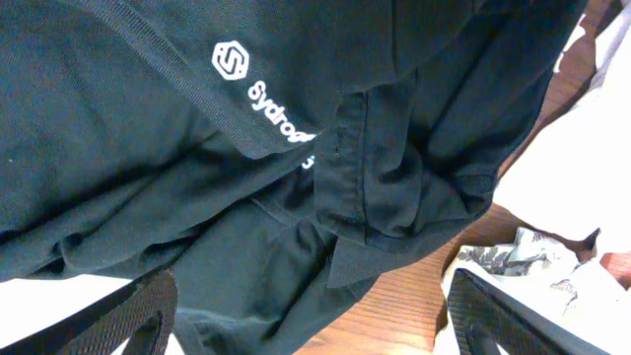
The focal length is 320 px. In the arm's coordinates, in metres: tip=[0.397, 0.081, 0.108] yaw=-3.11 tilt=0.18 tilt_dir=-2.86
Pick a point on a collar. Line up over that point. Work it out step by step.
Collar: at (375, 177)
Spot straight below the gripper: (283, 170)
Gap right in the picture ≈ 0.050 m
Gap up in the picture ≈ -0.001 m
Picture right, in the arm's axes = (cos(yaw), sin(yaw)) = (cos(-3.11), sin(-3.11)) = (-1.000, -0.032)
Picture up, in the arm's axes = (-sin(yaw), cos(yaw)) = (0.032, -1.000)
Move = gap right × picture right + gap up × picture up = 0.050 × (-1.000, -0.032) + (-0.001) × (0.032, -1.000) = (-0.050, -0.001) m
Goal = tip + move = (0.397, 0.081) + (-0.050, -0.001) = (0.347, 0.080) m
Distance to move = √((-0.050)² + (-0.001)²) = 0.050 m
Lined up before moving (within 0.02 m)? 0.050 ≥ 0.02, so no
